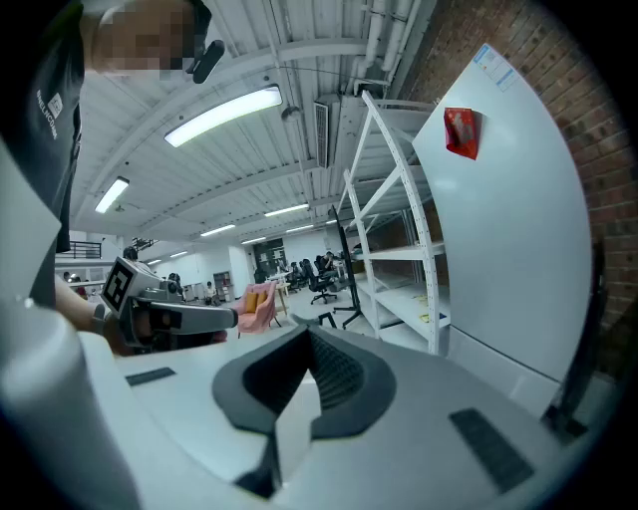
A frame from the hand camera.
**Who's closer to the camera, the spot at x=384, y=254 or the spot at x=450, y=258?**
The spot at x=450, y=258

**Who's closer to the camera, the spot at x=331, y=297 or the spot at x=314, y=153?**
The spot at x=314, y=153

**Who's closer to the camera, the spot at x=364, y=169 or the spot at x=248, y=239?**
The spot at x=364, y=169

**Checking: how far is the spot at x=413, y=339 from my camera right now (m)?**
About 1.12 metres

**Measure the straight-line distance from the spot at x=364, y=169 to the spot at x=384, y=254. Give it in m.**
About 0.91 metres

